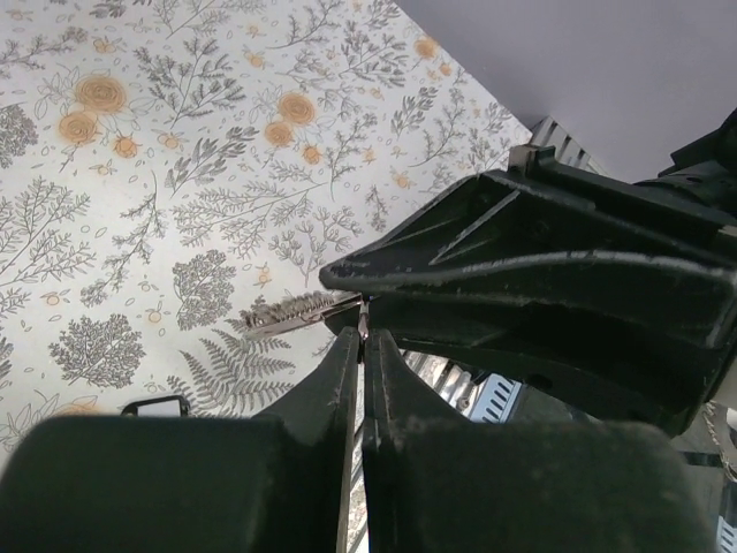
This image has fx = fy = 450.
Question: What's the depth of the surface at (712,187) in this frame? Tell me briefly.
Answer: Somewhere near 18.0 cm.

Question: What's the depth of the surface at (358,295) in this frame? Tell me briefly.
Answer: Somewhere near 17.1 cm.

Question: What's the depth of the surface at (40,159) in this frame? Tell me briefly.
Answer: Somewhere near 36.1 cm.

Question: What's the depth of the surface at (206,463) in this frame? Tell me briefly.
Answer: Somewhere near 3.1 cm.

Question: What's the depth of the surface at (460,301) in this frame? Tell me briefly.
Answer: Somewhere near 15.1 cm.

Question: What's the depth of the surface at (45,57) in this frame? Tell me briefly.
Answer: Somewhere near 38.7 cm.

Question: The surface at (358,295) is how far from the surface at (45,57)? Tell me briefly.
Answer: It comes to 40.6 cm.

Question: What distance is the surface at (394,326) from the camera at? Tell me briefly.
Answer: The camera is 16.4 cm from the surface at (394,326).

